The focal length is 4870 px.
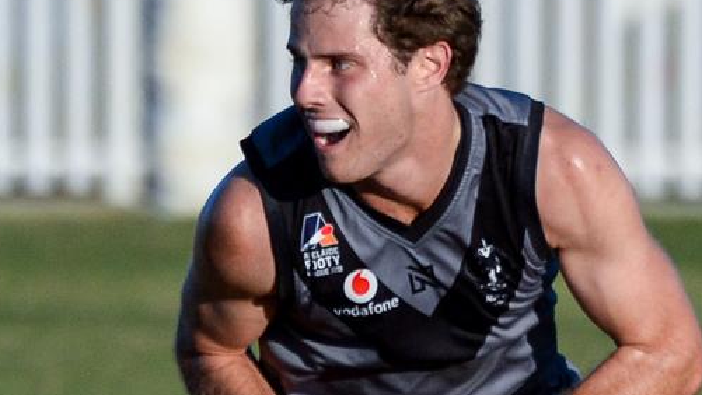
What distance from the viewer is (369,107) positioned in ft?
36.6

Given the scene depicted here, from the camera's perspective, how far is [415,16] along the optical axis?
11.4 metres

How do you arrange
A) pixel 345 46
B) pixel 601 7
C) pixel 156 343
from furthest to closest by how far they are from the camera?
pixel 601 7 > pixel 156 343 > pixel 345 46

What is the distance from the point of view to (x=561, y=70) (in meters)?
35.4

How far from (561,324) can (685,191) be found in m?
10.5

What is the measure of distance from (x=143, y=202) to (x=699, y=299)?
9.09 metres

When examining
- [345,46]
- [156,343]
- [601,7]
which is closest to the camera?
[345,46]

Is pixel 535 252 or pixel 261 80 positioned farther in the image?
pixel 261 80

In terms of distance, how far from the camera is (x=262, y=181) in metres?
11.7

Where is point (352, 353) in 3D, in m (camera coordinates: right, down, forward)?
(0.00, 0.39, 12.23)

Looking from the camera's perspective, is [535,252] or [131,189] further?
[131,189]

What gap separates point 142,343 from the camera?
2430 cm

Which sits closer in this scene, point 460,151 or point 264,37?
point 460,151

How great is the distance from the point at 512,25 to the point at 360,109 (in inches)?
965

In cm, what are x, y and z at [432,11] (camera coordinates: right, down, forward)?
(19, -44, 1141)

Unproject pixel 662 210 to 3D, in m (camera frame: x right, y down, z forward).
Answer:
(2.22, 0.09, 34.64)

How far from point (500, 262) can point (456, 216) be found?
0.17 meters

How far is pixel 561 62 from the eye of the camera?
35370 millimetres

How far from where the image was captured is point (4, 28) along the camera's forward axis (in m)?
36.3

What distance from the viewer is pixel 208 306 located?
12095 mm

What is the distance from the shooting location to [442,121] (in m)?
11.7

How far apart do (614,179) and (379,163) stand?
0.61m

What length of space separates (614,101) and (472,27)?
23.8 meters
